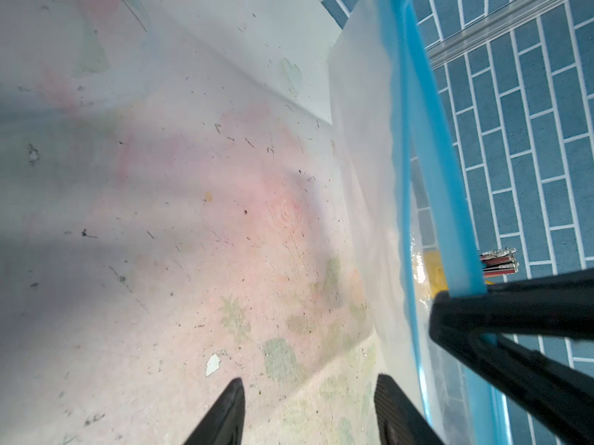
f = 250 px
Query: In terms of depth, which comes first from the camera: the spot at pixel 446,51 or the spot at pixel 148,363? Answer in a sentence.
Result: That's the spot at pixel 148,363.
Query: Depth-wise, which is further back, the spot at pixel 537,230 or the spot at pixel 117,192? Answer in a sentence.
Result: My answer is the spot at pixel 537,230.
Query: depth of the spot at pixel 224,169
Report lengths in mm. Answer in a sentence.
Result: I'd say 200 millimeters.
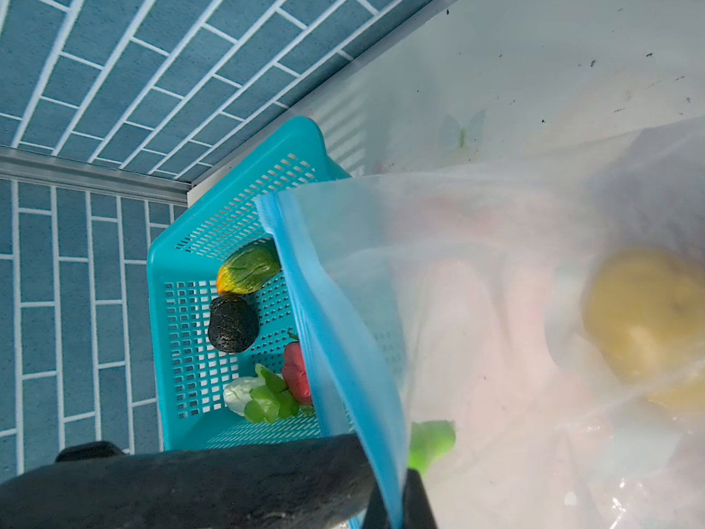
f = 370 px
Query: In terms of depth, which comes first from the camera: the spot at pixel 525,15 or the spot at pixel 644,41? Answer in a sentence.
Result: That's the spot at pixel 644,41.
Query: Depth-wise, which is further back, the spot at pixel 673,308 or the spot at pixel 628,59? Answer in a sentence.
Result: My answer is the spot at pixel 628,59.
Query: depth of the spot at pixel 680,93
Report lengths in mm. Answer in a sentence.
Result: I'd say 220 millimeters.
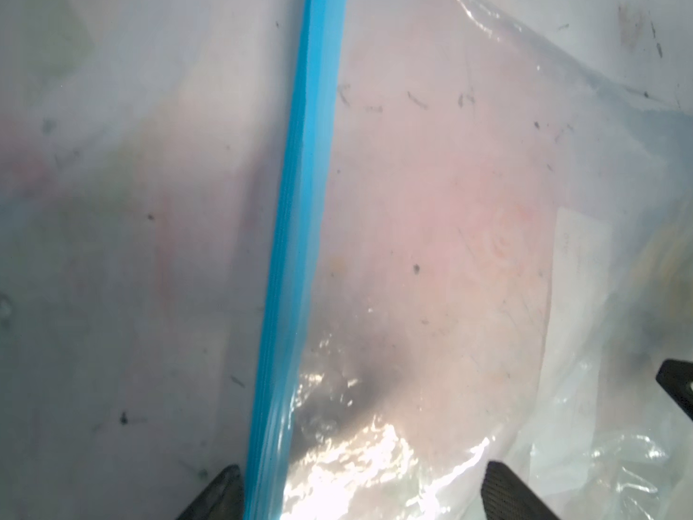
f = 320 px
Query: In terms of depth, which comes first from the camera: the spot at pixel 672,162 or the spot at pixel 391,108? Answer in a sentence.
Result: That's the spot at pixel 391,108.
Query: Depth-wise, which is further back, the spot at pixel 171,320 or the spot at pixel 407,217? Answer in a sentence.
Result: My answer is the spot at pixel 407,217.
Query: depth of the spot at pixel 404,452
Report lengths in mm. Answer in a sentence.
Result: I'd say 117 millimeters.
